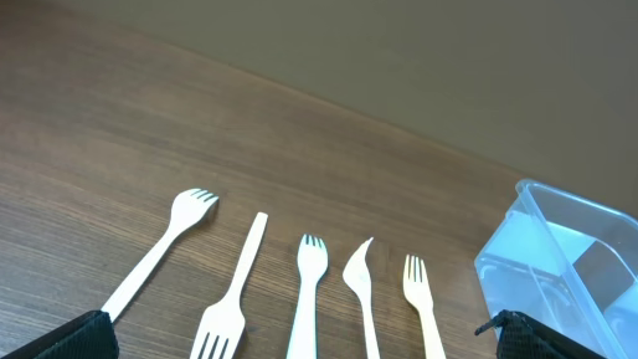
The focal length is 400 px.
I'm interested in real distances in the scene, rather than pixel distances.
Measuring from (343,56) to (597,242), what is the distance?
38.9 centimetres

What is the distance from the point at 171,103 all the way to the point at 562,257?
16.55 inches

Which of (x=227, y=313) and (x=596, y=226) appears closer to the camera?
(x=227, y=313)

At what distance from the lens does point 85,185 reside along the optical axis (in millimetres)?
325

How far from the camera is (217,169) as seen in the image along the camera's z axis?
1.318ft

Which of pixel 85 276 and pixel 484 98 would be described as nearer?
pixel 85 276

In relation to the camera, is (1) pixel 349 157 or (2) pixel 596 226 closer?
(2) pixel 596 226

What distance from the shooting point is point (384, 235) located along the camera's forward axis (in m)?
0.405

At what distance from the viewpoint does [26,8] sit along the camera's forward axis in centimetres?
54.7

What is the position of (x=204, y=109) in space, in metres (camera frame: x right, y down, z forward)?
(-0.139, -0.084, 0.485)

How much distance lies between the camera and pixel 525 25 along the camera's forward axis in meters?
0.536

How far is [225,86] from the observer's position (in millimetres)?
554

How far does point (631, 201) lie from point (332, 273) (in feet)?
1.911

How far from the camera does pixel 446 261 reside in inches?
15.93

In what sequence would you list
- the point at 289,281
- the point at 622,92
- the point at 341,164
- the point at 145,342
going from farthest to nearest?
the point at 622,92 > the point at 341,164 > the point at 289,281 > the point at 145,342

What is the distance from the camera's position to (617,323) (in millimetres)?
389

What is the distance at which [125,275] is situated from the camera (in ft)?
0.895

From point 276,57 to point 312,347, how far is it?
44.8cm

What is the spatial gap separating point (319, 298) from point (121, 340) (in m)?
0.142

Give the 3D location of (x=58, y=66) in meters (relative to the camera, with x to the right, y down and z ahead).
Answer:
(-0.301, -0.130, 0.457)

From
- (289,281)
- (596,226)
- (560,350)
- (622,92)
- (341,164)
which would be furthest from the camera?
(622,92)

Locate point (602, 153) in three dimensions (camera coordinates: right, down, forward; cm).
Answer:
(42.8, -3.9, 61.4)

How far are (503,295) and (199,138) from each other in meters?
0.336
